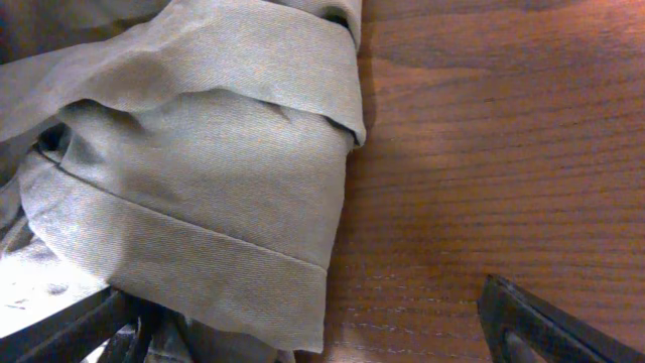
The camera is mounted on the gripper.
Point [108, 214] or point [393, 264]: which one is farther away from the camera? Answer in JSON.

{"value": "point [393, 264]"}

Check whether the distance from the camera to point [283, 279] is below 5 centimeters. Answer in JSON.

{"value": false}

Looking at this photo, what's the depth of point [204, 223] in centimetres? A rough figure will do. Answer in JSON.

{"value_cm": 9}

